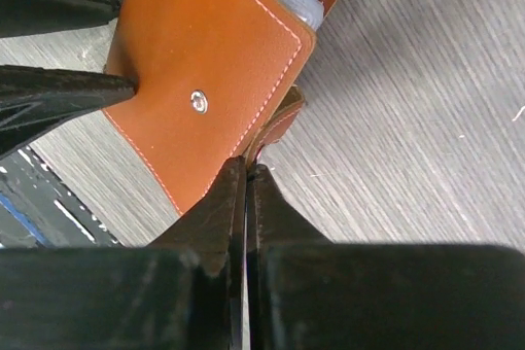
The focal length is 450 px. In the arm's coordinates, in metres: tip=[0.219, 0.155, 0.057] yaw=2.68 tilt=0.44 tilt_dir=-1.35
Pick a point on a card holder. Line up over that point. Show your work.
Card holder: at (214, 38)
Spot straight below the gripper: (259, 146)
Error right in the picture ~ -0.015 m
Error up in the picture ~ 0.041 m
Picture right, in the arm's axes = (cos(yaw), sin(yaw)) = (cos(2.68), sin(2.68)) = (-0.895, 0.445)
Picture up, in the arm's axes = (-sin(yaw), cos(yaw)) = (-0.445, -0.895)
Move = error right * picture right + error up * picture up = -0.015 * (-0.895, 0.445) + 0.041 * (-0.445, -0.895) = (-0.005, -0.043) m
New position = tip + move = (0.219, 0.155) + (-0.005, -0.043) = (0.214, 0.112) m
Length of the move = sqrt((-0.005)**2 + (-0.043)**2) = 0.043 m
Already lined up (within 0.02 m)? 0.043 >= 0.02, so no
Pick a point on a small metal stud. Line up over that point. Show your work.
Small metal stud: at (199, 100)
Spot straight below the gripper: (259, 146)
Error right in the picture ~ -0.022 m
Error up in the picture ~ 0.017 m
Picture right, in the arm's axes = (cos(yaw), sin(yaw)) = (cos(2.68), sin(2.68)) = (-0.895, 0.445)
Picture up, in the arm's axes = (-sin(yaw), cos(yaw)) = (-0.445, -0.895)
Move = error right * picture right + error up * picture up = -0.022 * (-0.895, 0.445) + 0.017 * (-0.445, -0.895) = (0.012, -0.025) m
New position = tip + move = (0.219, 0.155) + (0.012, -0.025) = (0.231, 0.130) m
Length of the move = sqrt(0.012**2 + (-0.025)**2) = 0.028 m
Already lined up (within 0.02 m)? 0.028 >= 0.02, so no
